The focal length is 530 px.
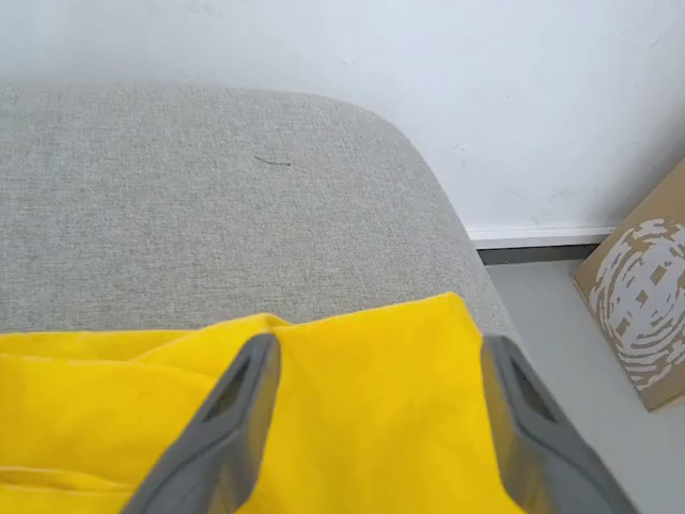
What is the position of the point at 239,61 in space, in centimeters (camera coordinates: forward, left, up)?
(46.5, 8.7, 16.7)

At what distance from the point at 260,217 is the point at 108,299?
0.087m

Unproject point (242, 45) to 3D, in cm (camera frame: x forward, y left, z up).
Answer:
(45.3, 8.3, 17.6)

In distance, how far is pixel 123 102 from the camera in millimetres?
323

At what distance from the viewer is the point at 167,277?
0.242 m

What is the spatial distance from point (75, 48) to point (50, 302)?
0.286 metres

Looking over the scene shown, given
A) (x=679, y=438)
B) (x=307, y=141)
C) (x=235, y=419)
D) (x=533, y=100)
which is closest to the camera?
(x=235, y=419)

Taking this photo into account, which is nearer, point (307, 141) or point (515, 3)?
point (307, 141)

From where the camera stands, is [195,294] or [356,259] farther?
[356,259]

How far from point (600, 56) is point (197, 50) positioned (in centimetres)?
39.9

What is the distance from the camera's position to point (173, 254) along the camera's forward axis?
0.252 meters

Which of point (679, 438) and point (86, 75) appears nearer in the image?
point (86, 75)

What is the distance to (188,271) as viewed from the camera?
248 millimetres

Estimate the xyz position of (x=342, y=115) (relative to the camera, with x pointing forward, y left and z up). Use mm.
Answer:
(383, 0, 101)

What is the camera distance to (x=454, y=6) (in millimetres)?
463

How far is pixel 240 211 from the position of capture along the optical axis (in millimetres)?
283

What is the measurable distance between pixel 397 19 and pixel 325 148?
0.190m

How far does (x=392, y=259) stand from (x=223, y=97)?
0.527 feet

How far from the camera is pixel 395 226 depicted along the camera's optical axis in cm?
31.4

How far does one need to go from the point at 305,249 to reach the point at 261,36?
25.4cm

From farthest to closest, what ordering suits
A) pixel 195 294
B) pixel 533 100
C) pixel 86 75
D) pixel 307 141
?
pixel 533 100 > pixel 86 75 > pixel 307 141 > pixel 195 294

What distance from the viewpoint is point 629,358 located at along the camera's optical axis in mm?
716

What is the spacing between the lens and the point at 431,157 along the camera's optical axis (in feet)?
1.981
